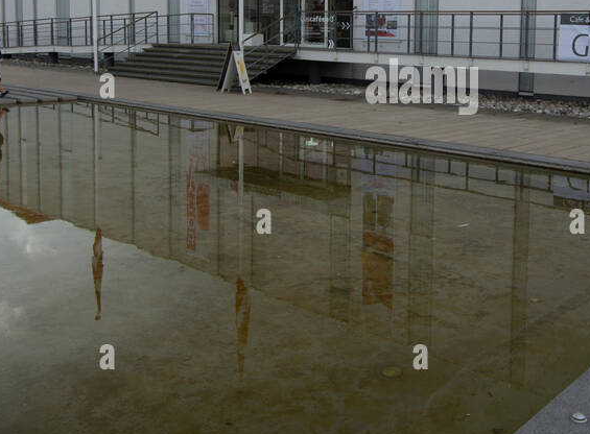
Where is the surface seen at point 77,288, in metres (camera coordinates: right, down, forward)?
(-1.50, 0.48, 5.58)

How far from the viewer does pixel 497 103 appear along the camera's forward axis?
16629 millimetres

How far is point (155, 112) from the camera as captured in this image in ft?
51.8

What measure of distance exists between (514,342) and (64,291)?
3.15 m

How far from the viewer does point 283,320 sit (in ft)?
15.9

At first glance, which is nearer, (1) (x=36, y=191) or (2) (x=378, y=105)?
(1) (x=36, y=191)

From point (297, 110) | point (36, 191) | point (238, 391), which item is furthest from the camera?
point (297, 110)

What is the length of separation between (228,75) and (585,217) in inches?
548

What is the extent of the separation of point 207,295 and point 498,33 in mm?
14296

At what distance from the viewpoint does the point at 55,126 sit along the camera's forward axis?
1359 centimetres

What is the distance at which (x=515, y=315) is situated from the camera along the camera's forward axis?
4.76m

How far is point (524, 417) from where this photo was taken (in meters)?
3.53

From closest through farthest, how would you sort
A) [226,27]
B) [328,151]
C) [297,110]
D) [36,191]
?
[36,191] → [328,151] → [297,110] → [226,27]

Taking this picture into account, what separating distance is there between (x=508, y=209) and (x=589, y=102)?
32.3 ft

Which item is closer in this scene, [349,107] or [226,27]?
[349,107]

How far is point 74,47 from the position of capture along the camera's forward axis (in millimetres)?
29695

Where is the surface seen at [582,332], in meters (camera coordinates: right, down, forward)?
(1.80, 0.73, 4.42)

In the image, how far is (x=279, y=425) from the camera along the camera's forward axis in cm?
364

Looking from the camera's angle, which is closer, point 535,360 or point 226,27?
point 535,360

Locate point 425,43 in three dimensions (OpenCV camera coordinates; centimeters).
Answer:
(353, -472, 1912)

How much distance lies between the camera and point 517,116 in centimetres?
1456

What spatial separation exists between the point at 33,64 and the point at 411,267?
29567 mm

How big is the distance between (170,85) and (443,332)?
58.9 feet
